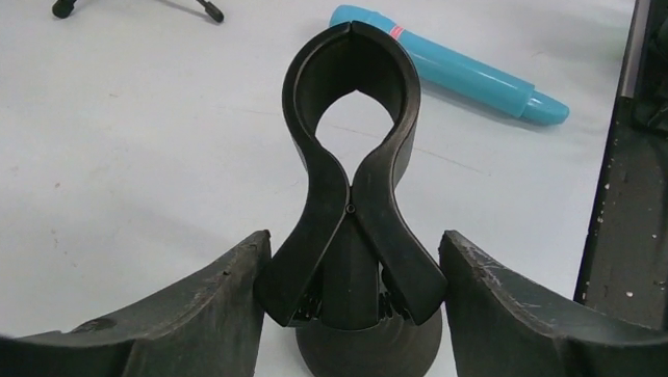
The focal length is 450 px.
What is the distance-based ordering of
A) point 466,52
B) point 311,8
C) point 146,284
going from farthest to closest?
1. point 311,8
2. point 466,52
3. point 146,284

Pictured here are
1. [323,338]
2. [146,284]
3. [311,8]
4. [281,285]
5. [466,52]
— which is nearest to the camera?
[281,285]

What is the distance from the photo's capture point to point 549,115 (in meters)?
0.383

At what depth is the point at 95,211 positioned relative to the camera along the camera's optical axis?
41.2 cm

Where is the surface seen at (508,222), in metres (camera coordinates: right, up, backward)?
(0.144, -0.028, -0.362)

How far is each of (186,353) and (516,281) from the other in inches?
2.68

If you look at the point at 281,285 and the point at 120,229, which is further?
the point at 120,229

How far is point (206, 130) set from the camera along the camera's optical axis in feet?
1.432

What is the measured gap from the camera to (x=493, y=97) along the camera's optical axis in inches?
15.45

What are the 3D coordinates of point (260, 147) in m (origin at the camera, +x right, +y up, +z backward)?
(-0.067, 0.038, -0.421)

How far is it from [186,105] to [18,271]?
205 millimetres

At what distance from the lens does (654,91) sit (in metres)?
0.387

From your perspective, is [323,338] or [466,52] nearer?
[323,338]

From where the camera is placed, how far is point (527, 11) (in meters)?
0.458

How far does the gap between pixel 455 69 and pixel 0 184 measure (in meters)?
0.438

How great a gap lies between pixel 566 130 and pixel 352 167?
7.77 inches

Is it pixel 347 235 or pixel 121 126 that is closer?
pixel 347 235

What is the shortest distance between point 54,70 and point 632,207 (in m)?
0.581

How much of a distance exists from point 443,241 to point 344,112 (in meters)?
0.308

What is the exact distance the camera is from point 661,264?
331 mm

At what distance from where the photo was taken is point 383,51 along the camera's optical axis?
0.471ft

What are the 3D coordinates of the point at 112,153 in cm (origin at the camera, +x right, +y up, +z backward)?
(-21.0, 3.4, -43.7)

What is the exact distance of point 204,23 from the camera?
500mm
